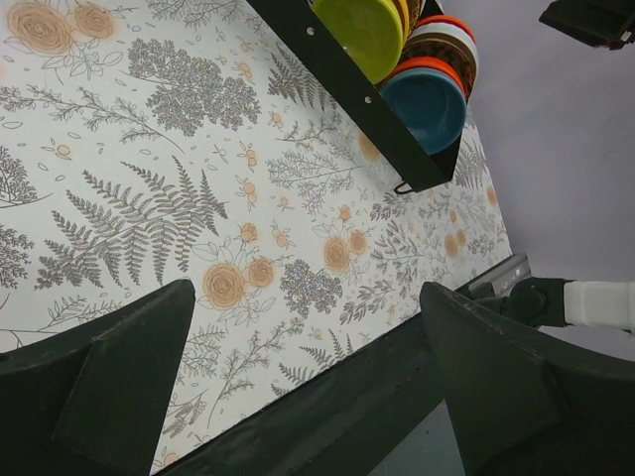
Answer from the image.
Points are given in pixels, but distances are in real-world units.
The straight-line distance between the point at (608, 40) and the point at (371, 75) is 26.6 cm.
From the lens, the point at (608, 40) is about 43.1 cm away.
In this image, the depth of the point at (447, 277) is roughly 59.0 cm.
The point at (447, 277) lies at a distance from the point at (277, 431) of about 35.9 cm.
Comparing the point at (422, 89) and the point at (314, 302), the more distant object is the point at (422, 89).
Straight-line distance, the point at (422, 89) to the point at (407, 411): 38.9 cm.
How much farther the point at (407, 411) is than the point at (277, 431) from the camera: 12.1 cm.
